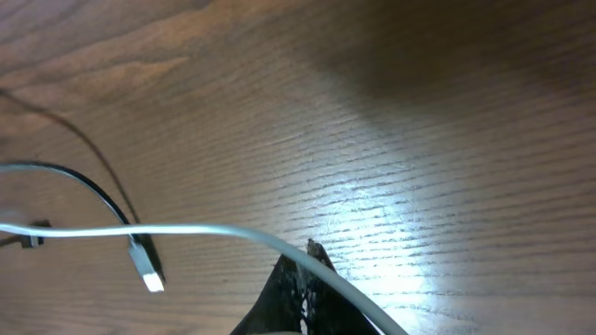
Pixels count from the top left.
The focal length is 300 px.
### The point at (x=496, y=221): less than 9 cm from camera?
No.

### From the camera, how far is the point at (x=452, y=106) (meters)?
0.13

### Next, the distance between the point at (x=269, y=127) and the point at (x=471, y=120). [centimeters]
10

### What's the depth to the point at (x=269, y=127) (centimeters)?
16

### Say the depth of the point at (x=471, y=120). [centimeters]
13

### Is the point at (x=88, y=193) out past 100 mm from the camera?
Yes.

